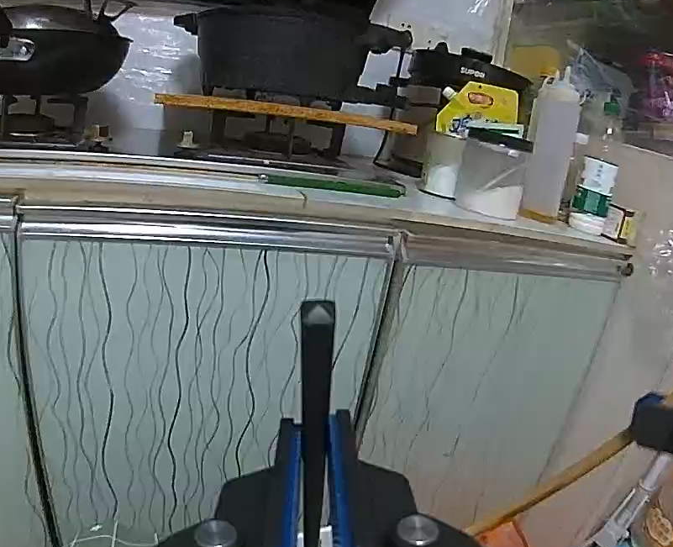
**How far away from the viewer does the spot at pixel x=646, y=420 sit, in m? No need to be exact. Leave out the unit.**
0.18

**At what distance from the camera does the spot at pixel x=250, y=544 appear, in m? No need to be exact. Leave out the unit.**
0.07

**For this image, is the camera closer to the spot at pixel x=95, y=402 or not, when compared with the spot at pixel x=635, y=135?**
Yes.

